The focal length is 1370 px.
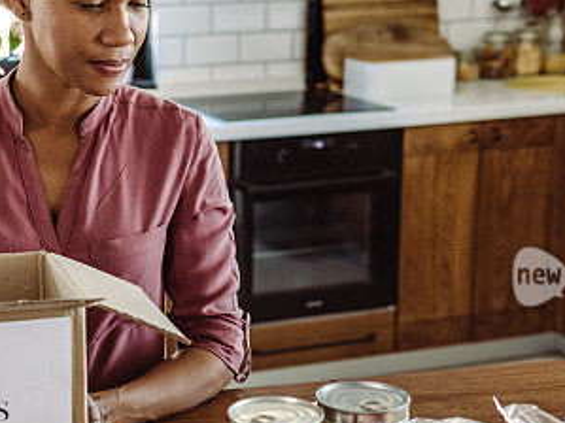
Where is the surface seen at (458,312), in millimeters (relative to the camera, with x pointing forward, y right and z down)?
(4939, 623, 361)

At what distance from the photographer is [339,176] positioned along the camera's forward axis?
14.9 feet

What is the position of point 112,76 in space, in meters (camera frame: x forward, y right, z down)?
(2.08, -0.26, -0.21)

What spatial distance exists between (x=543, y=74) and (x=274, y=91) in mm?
1150

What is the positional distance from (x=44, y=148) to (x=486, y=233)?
2970mm

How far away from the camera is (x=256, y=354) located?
4576mm

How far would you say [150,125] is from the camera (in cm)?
219

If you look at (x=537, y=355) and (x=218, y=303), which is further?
(x=537, y=355)

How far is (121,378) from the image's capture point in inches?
78.5

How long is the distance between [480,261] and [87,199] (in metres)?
3.02

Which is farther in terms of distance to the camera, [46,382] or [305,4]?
[305,4]

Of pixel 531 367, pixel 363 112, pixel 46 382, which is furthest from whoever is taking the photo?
pixel 363 112

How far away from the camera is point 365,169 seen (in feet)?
15.0

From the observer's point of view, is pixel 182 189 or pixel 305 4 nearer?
pixel 182 189

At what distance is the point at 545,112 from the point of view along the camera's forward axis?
4896mm

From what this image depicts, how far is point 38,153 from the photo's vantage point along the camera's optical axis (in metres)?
2.15

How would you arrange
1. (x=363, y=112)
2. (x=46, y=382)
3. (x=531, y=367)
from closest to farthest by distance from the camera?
1. (x=46, y=382)
2. (x=531, y=367)
3. (x=363, y=112)

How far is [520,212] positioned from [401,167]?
56cm

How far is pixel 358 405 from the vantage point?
52.8 inches

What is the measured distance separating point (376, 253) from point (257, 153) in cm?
61

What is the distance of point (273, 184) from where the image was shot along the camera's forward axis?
442 cm

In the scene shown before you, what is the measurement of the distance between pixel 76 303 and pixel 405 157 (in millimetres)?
3412

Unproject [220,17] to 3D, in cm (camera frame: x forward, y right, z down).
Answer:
(499, -23, -70)
